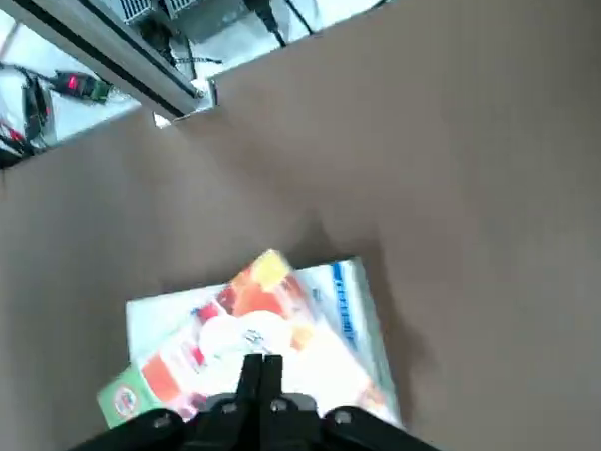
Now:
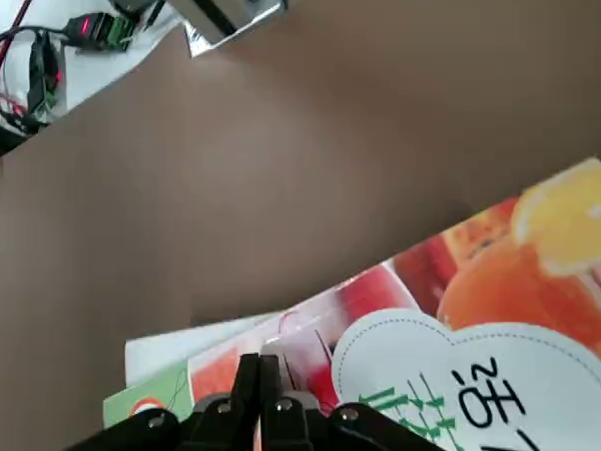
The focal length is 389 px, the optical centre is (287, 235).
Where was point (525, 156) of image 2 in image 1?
[328, 215]
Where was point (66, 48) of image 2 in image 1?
[52, 91]
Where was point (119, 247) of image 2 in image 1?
[110, 245]
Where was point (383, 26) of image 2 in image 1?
[270, 131]
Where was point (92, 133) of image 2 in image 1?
[83, 165]
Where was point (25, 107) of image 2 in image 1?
[23, 136]
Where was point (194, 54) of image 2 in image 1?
[158, 124]
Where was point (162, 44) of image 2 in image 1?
[134, 110]
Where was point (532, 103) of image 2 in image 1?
[333, 189]
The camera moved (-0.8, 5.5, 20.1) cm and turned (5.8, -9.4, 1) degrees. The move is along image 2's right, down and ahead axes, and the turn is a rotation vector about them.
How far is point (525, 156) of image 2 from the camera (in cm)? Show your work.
In image 1: (328, 215)
Lens distortion: small
Without the rotation = (328, 215) rotated by (-5.8, 9.4, -1) degrees = (394, 253)
Parallax in x = 394 − 525 = -131 px
Pixels from centre = 394 − 287 = 107 px
Depth = (focal length × move right − pixels from centre × move ahead) ÷ parallax = (389 × (-0.8) − 107 × 20.1) ÷ (-131) = (-311.2 − 2150.7) ÷ (-131) = -2461.9 ÷ (-131) = 18.8 cm
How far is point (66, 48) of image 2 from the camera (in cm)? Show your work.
In image 1: (52, 91)
Lens distortion: small
Without the rotation = (52, 91) rotated by (-5.8, 9.4, -1) degrees = (135, 147)
Parallax in y = 147 − 48 = 99 px
Pixels from centre = 147 − 235 = -88 px
Depth = (focal length × move down − pixels from centre × move ahead) ÷ parallax = (389 × 5.5 − (-88) × 20.1) ÷ 99 = (2139.5 − (-1768.8)) ÷ 99 = 3908.3 ÷ 99 = 39.5 cm
